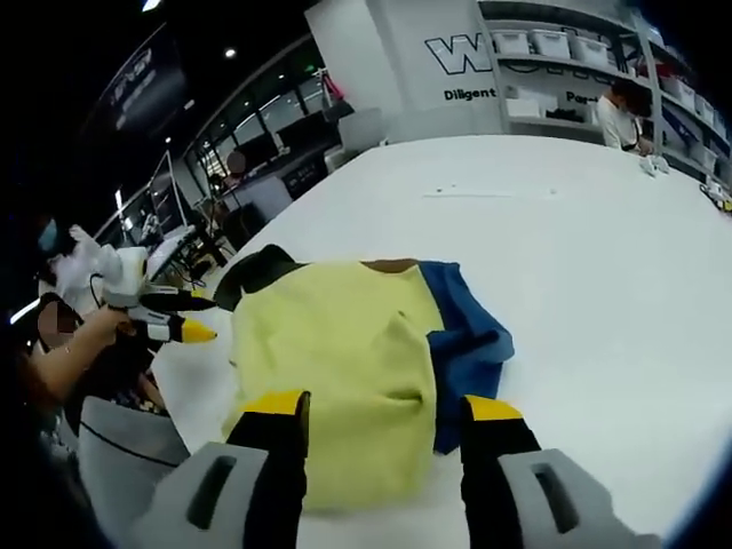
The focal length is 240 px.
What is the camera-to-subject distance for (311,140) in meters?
2.651

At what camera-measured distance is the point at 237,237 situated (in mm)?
2214

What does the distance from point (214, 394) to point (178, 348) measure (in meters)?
0.205

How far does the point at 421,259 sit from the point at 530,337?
0.560ft

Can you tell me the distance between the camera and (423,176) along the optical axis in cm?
53.4

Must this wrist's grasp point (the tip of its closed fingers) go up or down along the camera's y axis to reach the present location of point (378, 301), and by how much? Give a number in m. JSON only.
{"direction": "up", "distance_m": 0.038}

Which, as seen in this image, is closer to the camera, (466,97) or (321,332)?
(321,332)

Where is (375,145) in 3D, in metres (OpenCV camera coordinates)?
(-0.037, -1.328, 2.003)

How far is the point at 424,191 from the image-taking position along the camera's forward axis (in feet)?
1.520

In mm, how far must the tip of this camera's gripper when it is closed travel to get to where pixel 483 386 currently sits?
68

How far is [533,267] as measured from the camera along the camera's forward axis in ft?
0.789

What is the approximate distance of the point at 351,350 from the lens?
23.2 cm

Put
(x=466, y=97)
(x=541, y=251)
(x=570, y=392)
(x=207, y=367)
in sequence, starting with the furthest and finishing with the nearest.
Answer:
(x=466, y=97) > (x=207, y=367) > (x=541, y=251) > (x=570, y=392)

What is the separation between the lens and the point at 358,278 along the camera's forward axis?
12.17 inches

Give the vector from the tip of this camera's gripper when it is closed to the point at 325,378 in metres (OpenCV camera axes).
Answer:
(-0.063, 0.033, 0.089)

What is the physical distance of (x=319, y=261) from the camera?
0.382m

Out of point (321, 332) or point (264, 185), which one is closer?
point (321, 332)

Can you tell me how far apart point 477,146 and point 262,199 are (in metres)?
2.059

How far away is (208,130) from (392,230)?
18.757 feet

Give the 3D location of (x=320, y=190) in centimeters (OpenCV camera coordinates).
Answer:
(-18.7, -30.5, 70.9)

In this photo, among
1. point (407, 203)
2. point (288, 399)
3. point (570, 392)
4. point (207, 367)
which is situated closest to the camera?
point (288, 399)

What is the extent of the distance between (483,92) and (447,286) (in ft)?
8.291

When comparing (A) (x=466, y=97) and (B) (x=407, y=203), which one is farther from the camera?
(A) (x=466, y=97)

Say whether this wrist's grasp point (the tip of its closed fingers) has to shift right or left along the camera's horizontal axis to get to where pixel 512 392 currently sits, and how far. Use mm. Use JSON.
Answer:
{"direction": "right", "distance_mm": 95}

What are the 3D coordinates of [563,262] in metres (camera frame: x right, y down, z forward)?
(0.222, -0.029, 0.229)

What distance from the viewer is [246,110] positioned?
2927 millimetres

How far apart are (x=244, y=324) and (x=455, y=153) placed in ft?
2.298
